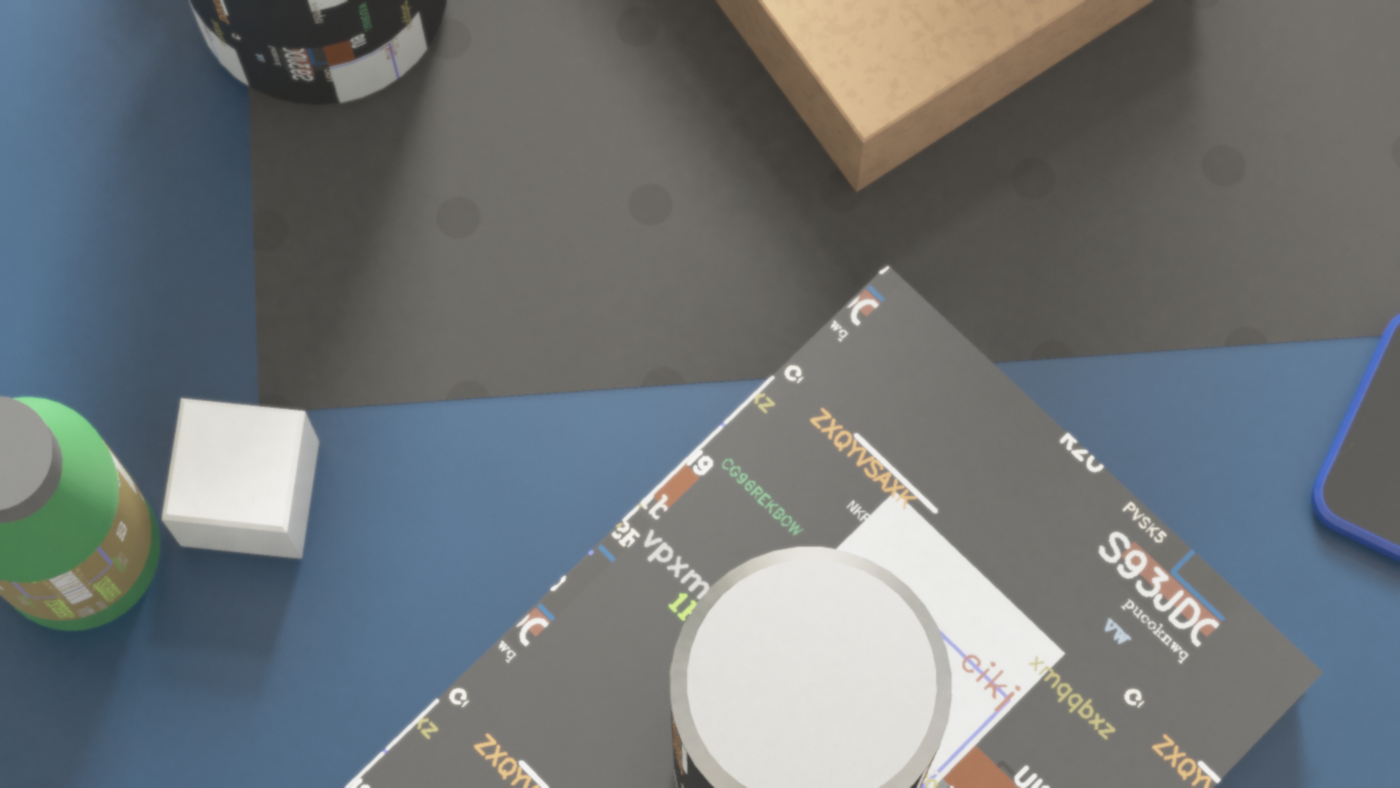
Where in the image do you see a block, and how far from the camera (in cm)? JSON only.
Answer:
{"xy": [241, 478], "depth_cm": 83.2}

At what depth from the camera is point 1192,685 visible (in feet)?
2.70

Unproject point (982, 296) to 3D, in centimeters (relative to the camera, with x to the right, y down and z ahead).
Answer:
(8.3, -2.9, 88.3)

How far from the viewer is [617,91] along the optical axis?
0.90m

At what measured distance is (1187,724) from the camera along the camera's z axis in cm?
82.1

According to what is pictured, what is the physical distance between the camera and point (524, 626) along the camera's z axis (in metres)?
0.83

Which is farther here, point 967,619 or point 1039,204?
point 1039,204

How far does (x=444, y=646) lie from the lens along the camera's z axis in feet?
2.80

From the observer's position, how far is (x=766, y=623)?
2.312 feet

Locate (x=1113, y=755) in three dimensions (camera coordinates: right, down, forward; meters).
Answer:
(0.112, 0.098, 0.819)

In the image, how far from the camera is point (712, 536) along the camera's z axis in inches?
32.91

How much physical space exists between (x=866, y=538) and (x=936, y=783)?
0.231 ft

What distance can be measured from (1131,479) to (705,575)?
130 mm

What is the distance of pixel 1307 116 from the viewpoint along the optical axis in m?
0.90

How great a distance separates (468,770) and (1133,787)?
0.18 meters

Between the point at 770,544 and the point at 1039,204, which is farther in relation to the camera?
the point at 1039,204

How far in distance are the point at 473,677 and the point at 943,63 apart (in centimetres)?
21.8
